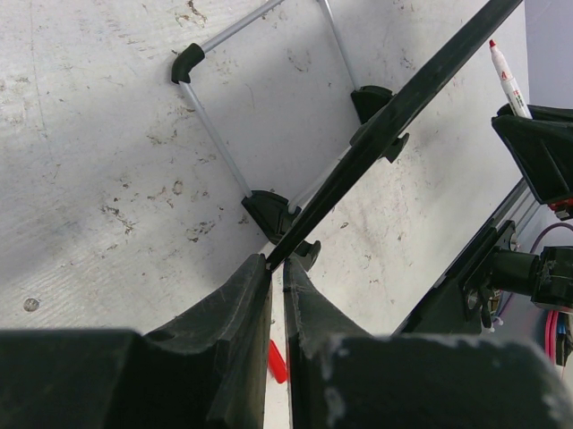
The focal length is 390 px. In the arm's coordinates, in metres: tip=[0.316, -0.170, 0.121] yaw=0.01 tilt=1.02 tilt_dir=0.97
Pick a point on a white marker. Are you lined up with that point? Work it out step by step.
White marker: pixel (509, 85)
Going straight down, the gripper lands at: (152, 231)
Gap right in the picture ≈ 0.235 m
Gap up in the picture ≈ 0.105 m
Picture right, in the arm's axes = (cos(yaw), sin(yaw)) = (cos(0.01), sin(0.01)) = (1.000, 0.010)
Picture up, in the arm's axes = (-sin(yaw), cos(yaw)) = (-0.010, 1.000)
Move = gap right × picture right + gap up × picture up = 0.235 × (1.000, 0.010) + 0.105 × (-0.010, 1.000) = (0.234, 0.107) m
New position = tip + move = (0.316, -0.170) + (0.234, 0.107) = (0.550, -0.063) m
Distance to move = √(0.234² + 0.107²) = 0.257 m
Lined up (within 0.02 m)? 0.257 ≥ 0.02, so no
